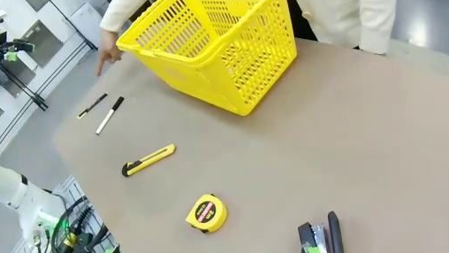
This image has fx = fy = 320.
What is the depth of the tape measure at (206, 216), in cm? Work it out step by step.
True span ≈ 5.8 cm
Edge pixels: (199, 228), (218, 199)
Span in the image = √((218 − 199)² + (228 − 199)²) = 35 px
Depth = focal length × true span / span in the image = 320 × 5.8 / 35 = 53.0 cm
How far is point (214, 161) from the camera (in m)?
0.605
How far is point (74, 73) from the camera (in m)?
4.083
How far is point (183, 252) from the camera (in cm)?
52.5
